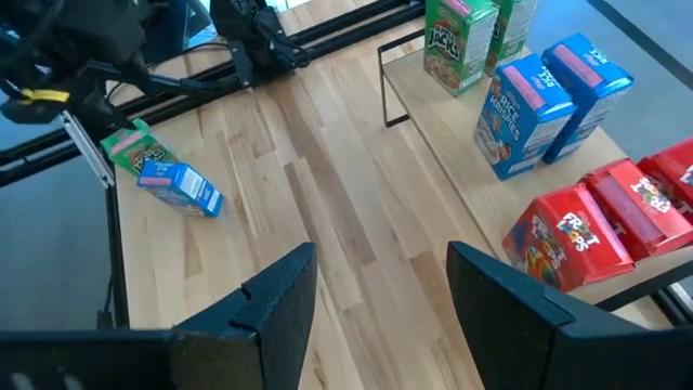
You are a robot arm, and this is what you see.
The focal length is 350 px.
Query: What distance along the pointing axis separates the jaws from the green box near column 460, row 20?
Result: Still 329 millimetres.
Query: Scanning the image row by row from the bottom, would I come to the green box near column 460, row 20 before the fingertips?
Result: No.
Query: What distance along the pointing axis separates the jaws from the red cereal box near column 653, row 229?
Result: Still 132 millimetres.
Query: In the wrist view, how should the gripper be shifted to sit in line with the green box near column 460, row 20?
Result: 105 millimetres right and 101 millimetres up in the end effector's frame.
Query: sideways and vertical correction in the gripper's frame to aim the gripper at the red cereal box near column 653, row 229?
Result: In the tool frame, pointing the fingers straight at the red cereal box near column 653, row 229 calls for a shift of 206 millimetres right and 55 millimetres down.
